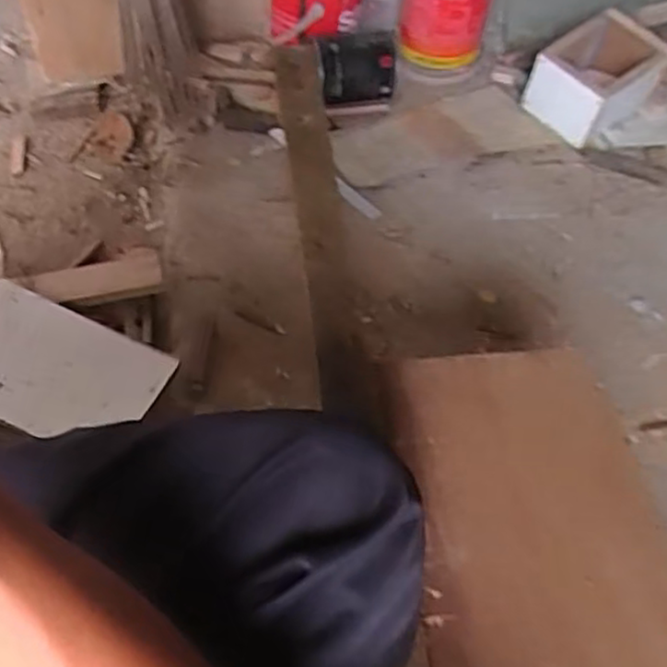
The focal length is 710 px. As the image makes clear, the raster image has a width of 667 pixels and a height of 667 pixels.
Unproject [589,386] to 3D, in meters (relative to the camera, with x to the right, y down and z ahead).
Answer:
(0.201, 0.042, 0.580)

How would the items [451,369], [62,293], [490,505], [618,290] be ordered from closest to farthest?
[490,505] → [451,369] → [62,293] → [618,290]

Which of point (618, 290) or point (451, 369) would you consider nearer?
point (451, 369)

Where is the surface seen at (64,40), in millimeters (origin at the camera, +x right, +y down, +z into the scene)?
(-441, -479, 1152)

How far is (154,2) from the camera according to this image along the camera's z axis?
1.021 metres

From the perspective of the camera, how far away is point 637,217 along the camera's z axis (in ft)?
3.466

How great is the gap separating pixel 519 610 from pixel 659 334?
22.33 inches

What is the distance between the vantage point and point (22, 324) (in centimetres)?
81.1

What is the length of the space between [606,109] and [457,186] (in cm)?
25.5

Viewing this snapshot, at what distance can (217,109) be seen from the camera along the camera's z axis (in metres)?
1.115

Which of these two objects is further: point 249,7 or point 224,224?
point 249,7

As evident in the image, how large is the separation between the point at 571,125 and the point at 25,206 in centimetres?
83.6

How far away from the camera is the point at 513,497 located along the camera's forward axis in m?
0.518

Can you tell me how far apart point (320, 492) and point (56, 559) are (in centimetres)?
14.0

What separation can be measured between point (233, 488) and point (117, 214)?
2.583 ft

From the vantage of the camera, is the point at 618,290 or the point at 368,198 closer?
the point at 618,290

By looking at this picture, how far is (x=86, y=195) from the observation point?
1.053 m

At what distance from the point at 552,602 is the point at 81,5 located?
1.071 meters

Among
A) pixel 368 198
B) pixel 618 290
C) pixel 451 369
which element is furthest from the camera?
pixel 368 198

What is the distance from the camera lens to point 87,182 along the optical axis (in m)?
1.072

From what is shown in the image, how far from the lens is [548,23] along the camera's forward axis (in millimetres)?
1321

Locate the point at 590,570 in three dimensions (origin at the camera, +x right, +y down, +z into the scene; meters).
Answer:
(0.172, 0.160, 0.489)

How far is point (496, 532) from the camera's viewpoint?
49.9 centimetres
